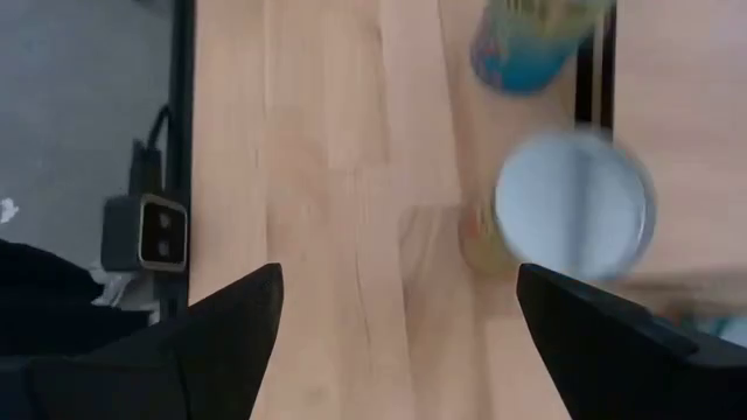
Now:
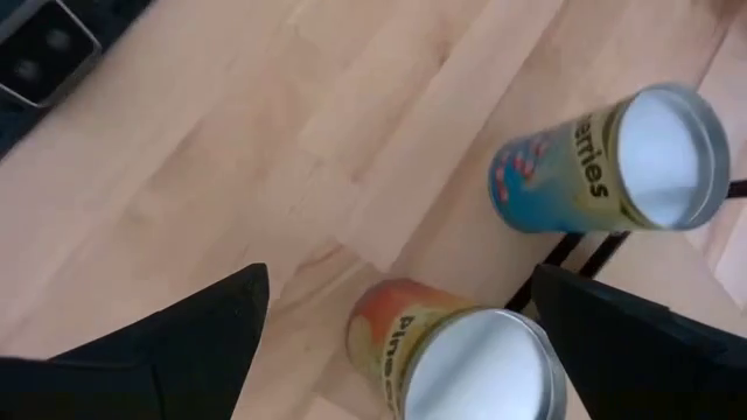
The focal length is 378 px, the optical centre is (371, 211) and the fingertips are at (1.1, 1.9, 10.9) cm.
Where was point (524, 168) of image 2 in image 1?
[491, 49]
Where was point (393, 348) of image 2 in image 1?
[486, 230]
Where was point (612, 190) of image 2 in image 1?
[549, 3]
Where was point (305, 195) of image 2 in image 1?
[363, 197]
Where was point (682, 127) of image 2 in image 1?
out of view
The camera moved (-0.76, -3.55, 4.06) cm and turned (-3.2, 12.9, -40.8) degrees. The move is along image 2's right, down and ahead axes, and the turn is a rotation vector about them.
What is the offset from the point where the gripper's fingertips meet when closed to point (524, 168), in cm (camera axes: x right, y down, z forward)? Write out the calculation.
Same point in image 1: (491, 49)
Lens distortion: small
Without the rotation = (491, 49) rotated by (3.2, -12.9, 40.8) degrees = (488, 122)
Shift in y = 122 − 168 = -46 px
Pixels from centre = 122 − 211 = -89 px
Depth = (focal length × move down − pixels from centre × move ahead) ÷ shift = (378 × (-3.55) − (-89) × 4.06) ÷ (-46) = (-1341.9 − (-361.34)) ÷ (-46) = -980.56 ÷ (-46) = 21.3 cm
Right of the camera = (x − centre x) × depth ÷ focal length = (524 − 371) × 21.3 ÷ 378 = 8.6 cm
Down from the camera = (y − centre y) × depth ÷ focal length = (168 − 211) × 21.3 ÷ 378 = -2.4 cm
Offset = (right, down, depth) − fingertips = (8.6, -2.4, 21.3) − (1.1, 1.9, 10.9) = (7.5, -4.3, 10.4) cm
Would the fingertips close on that exact spot? no
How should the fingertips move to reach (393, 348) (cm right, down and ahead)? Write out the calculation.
Same point in image 1: (486, 230)
Lens distortion: small
Without the rotation = (486, 230) rotated by (3.2, -12.9, 40.8) degrees = (373, 249)
Shift in y = 249 − 348 = -99 px
Pixels from centre = 249 − 211 = 38 px
Depth = (focal length × move down − pixels from centre × move ahead) ÷ shift = (378 × (-3.55) − 38 × 4.06) ÷ (-99) = (-1341.9 − 154.28) ÷ (-99) = -1496.18 ÷ (-99) = 15.1 cm
Right of the camera = (x − centre x) × depth ÷ focal length = (393 − 371) × 15.1 ÷ 378 = 0.9 cm
Down from the camera = (y − centre y) × depth ÷ focal length = (348 − 211) × 15.1 ÷ 378 = 5.5 cm
Offset = (right, down, depth) − fingertips = (0.9, 5.5, 15.1) − (1.1, 1.9, 10.9) = (-0.2, 3.6, 4.2) cm
Would the fingertips close on that exact spot? no
